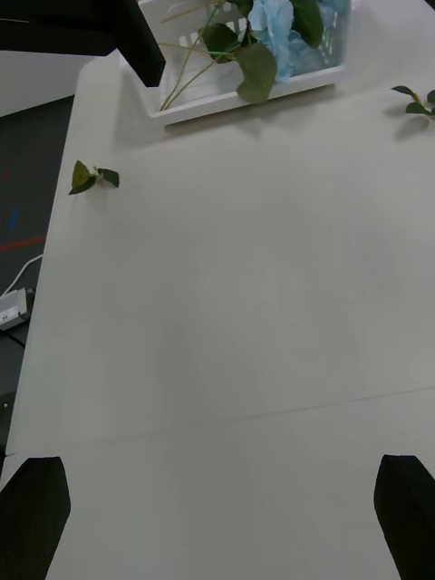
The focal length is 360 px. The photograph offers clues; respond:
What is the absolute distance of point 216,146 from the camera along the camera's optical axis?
0.59m

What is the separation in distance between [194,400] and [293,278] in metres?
0.18

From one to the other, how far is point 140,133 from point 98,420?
1.666ft

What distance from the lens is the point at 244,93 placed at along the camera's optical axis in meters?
0.57

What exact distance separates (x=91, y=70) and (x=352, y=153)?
67.8cm

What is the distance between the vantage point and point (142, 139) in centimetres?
64.6

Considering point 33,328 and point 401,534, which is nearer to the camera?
point 401,534

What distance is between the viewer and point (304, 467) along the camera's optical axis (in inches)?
12.75

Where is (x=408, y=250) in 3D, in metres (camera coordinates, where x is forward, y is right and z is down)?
(0.411, 0.227, -0.047)

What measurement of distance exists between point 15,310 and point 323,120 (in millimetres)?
1367

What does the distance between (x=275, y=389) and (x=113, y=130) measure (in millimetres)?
580

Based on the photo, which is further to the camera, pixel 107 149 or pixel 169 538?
pixel 107 149

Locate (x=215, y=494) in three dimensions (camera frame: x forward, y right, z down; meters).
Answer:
(0.329, 0.002, 0.189)

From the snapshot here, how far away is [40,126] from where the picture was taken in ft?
7.46

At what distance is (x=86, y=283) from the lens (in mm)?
500

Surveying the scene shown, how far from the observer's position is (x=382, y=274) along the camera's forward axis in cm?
40.4

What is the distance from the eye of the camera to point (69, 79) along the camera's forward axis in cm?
220.3

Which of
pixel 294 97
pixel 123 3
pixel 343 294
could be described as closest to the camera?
pixel 123 3

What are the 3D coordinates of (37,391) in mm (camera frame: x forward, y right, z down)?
(428, -212, 122)

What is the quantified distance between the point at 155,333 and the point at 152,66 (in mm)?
284

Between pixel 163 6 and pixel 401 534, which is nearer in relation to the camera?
pixel 401 534

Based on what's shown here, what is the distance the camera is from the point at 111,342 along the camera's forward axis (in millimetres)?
440

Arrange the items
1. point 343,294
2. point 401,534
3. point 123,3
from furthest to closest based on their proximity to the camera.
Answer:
point 343,294 → point 123,3 → point 401,534
